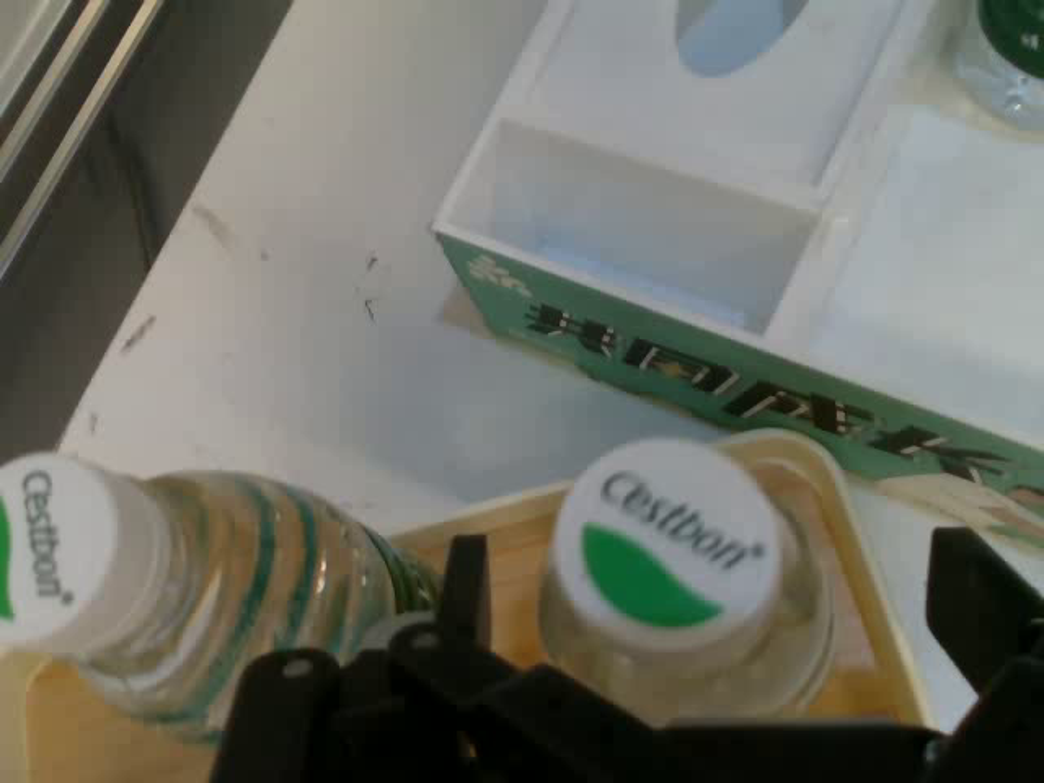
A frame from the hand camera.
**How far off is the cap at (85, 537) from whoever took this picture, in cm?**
15.8 centimetres

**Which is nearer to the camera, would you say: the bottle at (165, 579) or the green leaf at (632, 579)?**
The green leaf

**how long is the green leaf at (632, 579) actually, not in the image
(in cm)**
1.9 centimetres

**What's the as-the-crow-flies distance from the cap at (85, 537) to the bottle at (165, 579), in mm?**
17 millimetres

